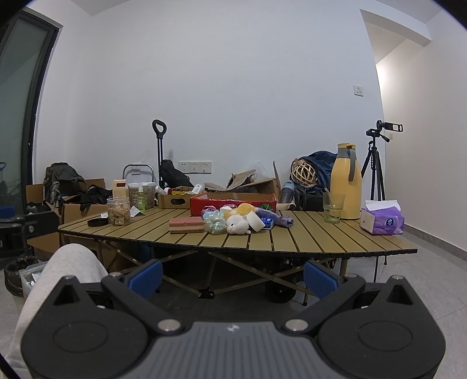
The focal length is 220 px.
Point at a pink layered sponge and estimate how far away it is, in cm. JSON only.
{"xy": [187, 225], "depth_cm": 61.1}
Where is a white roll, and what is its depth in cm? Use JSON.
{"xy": [256, 221], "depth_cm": 61.6}
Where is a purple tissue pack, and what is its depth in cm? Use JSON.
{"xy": [382, 222], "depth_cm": 56.1}
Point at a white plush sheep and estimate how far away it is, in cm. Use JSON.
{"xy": [238, 226], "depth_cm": 59.9}
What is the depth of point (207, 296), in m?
0.62
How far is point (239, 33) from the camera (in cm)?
136.5
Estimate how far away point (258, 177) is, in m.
1.46
